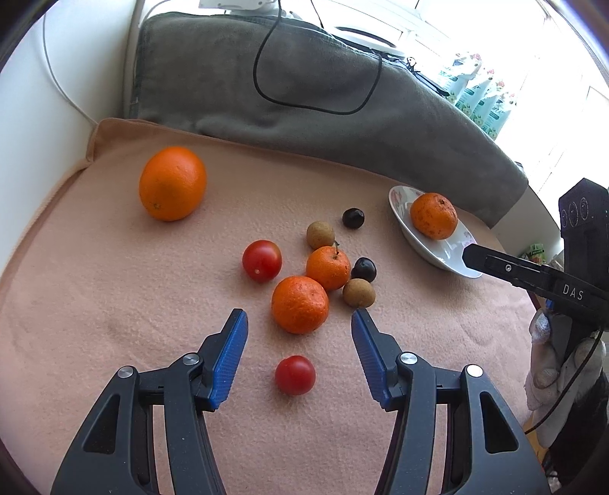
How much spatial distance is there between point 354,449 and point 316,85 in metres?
0.367

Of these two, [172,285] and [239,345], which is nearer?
[239,345]

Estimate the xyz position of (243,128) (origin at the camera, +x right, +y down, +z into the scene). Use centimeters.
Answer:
(-7.8, -17.1, 28.2)

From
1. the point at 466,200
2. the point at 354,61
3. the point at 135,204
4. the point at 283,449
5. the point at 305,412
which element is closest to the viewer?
the point at 283,449

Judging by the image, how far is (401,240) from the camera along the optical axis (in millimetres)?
279

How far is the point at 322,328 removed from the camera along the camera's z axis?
169 mm

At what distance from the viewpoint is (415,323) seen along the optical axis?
198mm

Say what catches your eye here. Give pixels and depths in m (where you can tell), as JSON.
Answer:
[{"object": "mandarin", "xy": [299, 304], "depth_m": 0.145}, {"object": "small red tomato", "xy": [295, 374], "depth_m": 0.121}, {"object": "large orange", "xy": [172, 182], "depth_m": 0.162}, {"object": "black cable", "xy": [304, 107]}]

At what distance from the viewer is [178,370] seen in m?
0.067

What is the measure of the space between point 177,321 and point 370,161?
0.330 meters

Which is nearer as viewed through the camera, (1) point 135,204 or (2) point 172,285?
(2) point 172,285

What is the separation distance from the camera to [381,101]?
0.856ft

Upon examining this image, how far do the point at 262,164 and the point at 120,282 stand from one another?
22.4 centimetres

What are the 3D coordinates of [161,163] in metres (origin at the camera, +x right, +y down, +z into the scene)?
(-0.114, -0.073, 0.158)

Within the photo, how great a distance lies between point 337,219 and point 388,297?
0.349 ft

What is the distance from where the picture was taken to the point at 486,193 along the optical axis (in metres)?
0.390

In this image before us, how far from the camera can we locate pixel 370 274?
207 millimetres

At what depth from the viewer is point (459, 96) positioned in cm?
37.4
